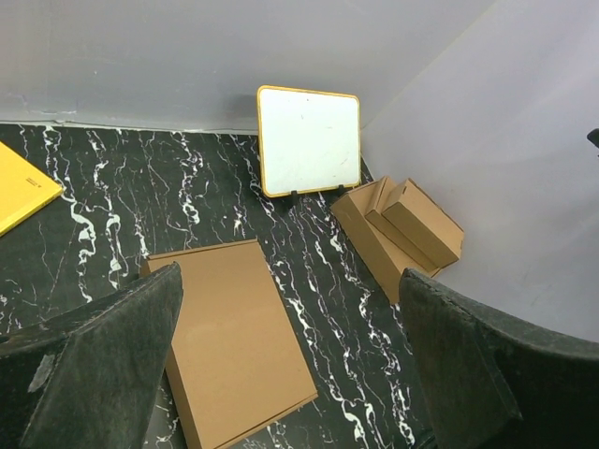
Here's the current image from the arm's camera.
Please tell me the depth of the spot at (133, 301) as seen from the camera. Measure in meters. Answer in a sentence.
From the viewpoint of this photo, the spot at (133, 301) is 0.104 m away.
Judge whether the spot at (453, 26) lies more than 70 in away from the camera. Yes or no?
no
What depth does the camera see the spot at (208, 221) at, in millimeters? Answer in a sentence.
Measured from the camera, the spot at (208, 221) is 652 mm away.
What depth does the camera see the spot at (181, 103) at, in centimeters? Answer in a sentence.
The spot at (181, 103) appears at a camera distance of 68.4 cm.
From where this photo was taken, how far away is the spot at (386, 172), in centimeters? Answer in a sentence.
The z-distance from the camera to the spot at (386, 172) is 102.8 cm.
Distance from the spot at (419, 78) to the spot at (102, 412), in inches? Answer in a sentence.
Taking depth into account, the spot at (102, 412) and the spot at (419, 78) are 39.6 in apart.
